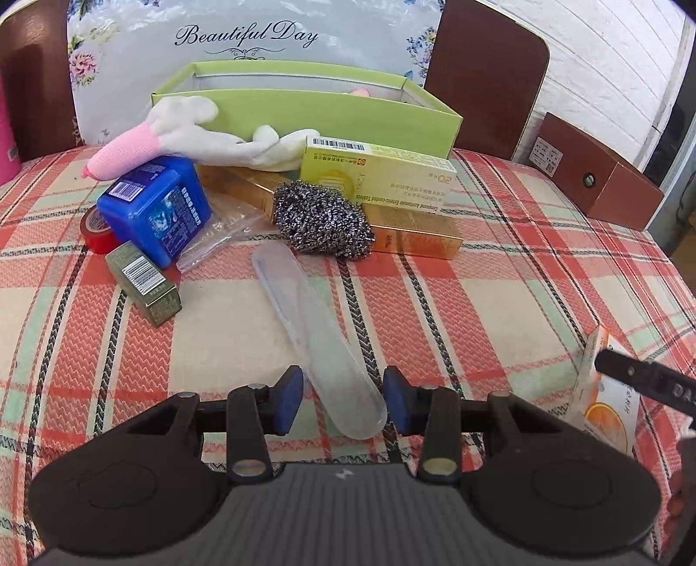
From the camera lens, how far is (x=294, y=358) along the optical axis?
0.172 meters

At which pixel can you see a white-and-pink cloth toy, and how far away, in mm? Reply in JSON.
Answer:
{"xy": [182, 139], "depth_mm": 163}

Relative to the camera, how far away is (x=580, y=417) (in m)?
0.155

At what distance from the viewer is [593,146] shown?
0.346 m

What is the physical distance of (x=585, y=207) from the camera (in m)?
0.390

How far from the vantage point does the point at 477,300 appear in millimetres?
231

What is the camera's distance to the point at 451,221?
0.250 metres

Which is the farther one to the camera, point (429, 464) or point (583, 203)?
point (583, 203)

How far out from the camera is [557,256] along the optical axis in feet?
0.998

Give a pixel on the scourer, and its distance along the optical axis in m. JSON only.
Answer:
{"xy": [323, 226], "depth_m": 0.201}

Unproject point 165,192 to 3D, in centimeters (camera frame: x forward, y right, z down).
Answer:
(16.4, -10.6, -6.0)

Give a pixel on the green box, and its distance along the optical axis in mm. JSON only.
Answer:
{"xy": [330, 111], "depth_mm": 234}

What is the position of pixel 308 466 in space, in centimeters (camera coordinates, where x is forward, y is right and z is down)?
(6.1, -0.7, 3.6)

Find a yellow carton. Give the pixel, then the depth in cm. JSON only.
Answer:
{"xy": [383, 178], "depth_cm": 22.8}

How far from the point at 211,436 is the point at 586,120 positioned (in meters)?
0.767

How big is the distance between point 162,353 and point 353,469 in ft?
0.466

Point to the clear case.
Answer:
(321, 344)

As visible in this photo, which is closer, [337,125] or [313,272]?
[313,272]

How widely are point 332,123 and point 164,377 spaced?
0.226 meters

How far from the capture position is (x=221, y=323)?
0.178m

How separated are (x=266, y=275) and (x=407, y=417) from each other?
0.465 feet
